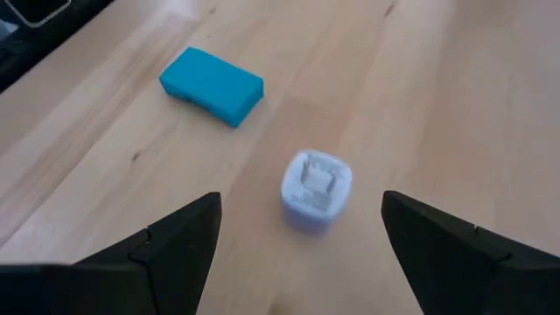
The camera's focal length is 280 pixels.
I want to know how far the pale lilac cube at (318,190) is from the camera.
126 millimetres.
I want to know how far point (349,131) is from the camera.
185 millimetres.
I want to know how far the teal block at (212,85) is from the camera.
184 millimetres.
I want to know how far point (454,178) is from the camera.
168 millimetres.
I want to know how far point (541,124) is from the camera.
187 millimetres.
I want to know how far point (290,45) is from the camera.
224 millimetres.
